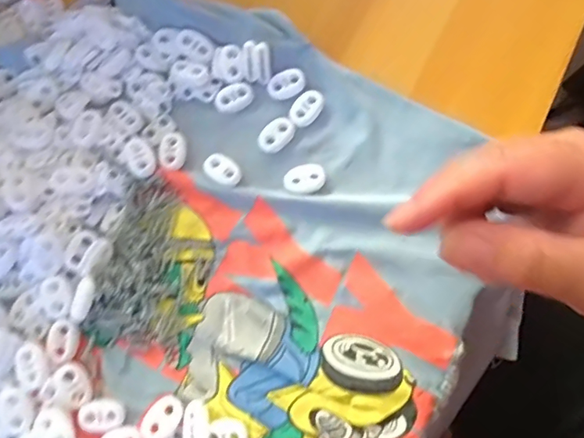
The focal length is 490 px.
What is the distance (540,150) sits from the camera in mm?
164

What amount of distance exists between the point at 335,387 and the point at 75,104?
210 mm

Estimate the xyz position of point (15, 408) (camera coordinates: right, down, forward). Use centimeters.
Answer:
(-13.5, 9.3, 23.6)

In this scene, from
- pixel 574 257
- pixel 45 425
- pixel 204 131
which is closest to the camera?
pixel 574 257

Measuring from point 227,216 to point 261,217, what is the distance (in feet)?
0.061

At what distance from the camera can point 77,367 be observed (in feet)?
0.802

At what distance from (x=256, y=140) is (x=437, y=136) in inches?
3.95

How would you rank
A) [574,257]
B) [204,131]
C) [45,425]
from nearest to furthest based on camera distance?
[574,257], [45,425], [204,131]

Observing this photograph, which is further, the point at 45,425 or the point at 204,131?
the point at 204,131

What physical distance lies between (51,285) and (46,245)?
0.070 feet

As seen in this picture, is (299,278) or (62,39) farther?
(62,39)

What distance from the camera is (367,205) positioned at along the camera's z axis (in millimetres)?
261

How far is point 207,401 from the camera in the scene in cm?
23.9

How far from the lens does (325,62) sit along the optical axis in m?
0.280

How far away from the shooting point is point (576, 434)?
1.139ft

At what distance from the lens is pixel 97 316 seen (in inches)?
9.85

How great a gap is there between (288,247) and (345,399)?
0.081 m

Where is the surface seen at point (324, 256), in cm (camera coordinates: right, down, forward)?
(1.7, 2.0, 25.6)

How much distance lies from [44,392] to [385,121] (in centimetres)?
22.6

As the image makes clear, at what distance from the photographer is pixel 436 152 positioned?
0.874 ft

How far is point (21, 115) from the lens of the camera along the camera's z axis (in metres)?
0.274

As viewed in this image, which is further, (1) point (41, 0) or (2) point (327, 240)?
(1) point (41, 0)

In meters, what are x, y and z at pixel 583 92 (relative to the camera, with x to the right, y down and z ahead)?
(0.298, -0.129, 0.501)
